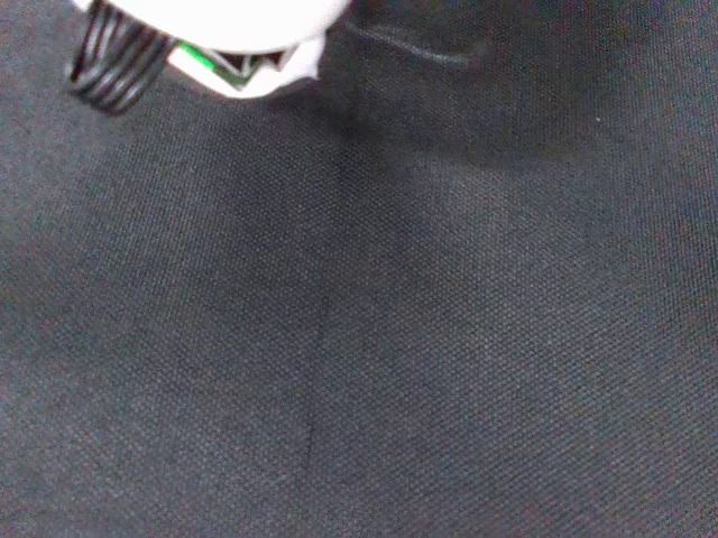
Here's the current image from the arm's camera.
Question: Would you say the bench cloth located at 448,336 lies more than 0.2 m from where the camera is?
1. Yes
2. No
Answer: 2

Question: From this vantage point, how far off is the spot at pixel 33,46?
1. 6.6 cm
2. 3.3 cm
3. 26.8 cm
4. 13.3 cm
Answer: 4

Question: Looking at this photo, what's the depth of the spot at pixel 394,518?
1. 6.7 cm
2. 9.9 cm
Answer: 2

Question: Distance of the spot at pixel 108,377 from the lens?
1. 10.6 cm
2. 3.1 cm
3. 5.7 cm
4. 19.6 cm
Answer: 1

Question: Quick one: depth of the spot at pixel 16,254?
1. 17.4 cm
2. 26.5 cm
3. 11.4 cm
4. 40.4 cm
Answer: 3

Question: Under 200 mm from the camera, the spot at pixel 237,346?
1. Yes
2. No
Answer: 1

